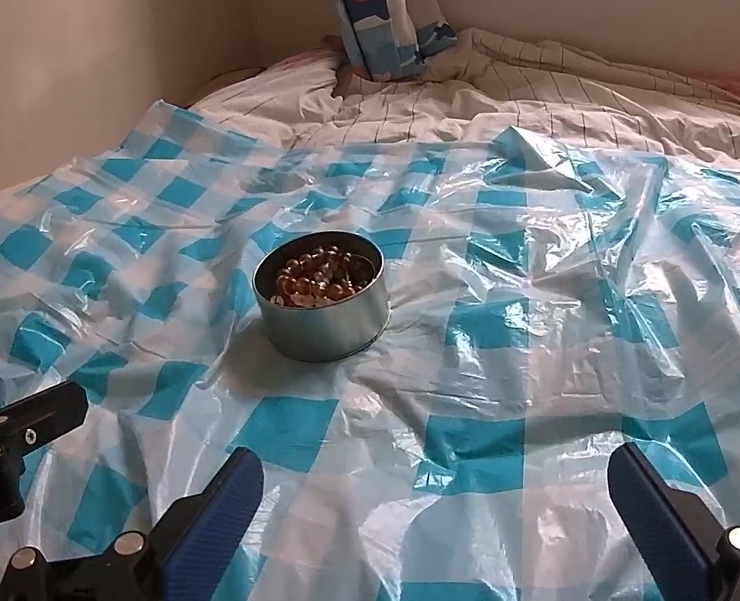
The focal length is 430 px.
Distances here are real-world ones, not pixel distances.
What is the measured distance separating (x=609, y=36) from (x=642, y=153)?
1.919 ft

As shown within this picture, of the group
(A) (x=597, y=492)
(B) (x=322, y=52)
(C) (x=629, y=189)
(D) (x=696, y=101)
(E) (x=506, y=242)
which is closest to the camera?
(A) (x=597, y=492)

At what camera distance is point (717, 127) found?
22.00 inches

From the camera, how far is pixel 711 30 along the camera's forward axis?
0.691 m

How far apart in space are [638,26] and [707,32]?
0.200 meters

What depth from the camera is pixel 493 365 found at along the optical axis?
0.261 meters

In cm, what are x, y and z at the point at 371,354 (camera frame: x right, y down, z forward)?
(0.1, 3.7, 29.8)

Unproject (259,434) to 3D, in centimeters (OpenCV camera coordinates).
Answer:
(-6.8, 7.9, 24.8)

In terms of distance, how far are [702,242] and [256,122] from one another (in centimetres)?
72.9

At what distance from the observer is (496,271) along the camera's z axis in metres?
0.352

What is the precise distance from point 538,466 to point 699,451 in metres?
0.090

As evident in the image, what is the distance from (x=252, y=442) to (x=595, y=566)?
0.195m

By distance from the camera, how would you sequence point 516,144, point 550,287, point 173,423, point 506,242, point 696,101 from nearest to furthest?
point 173,423, point 550,287, point 506,242, point 516,144, point 696,101

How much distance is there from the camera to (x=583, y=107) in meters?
0.668

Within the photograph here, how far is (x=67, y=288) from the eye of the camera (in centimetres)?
37.9

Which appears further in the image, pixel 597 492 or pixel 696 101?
pixel 696 101

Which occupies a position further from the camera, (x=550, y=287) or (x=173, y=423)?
(x=550, y=287)

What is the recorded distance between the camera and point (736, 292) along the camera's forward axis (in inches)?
9.12

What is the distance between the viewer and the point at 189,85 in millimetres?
997

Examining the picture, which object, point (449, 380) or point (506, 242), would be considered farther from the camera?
point (506, 242)

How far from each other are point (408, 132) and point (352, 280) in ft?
1.501

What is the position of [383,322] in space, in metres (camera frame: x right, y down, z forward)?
(0.010, 0.016, 0.321)

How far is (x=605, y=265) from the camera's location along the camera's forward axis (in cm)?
30.0
